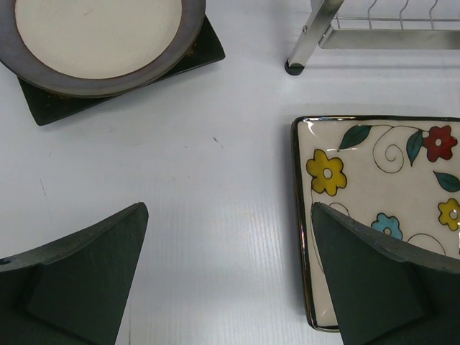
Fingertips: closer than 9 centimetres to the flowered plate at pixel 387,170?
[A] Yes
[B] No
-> B
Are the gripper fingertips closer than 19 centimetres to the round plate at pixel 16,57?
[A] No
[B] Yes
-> A
